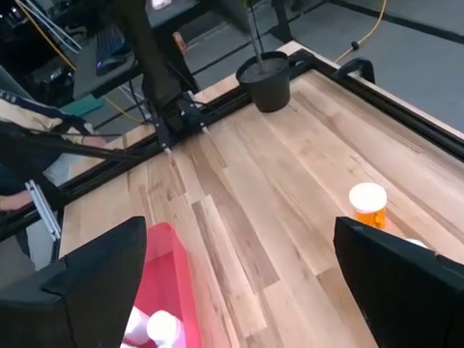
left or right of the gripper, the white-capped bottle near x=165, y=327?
left

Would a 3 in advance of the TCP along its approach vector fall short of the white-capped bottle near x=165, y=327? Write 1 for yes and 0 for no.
1

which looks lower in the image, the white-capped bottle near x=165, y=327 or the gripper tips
the white-capped bottle near x=165, y=327

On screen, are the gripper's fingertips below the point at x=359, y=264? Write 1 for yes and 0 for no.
0

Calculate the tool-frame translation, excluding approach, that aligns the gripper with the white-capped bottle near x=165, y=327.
left: 2.9 in; down: 10.3 in

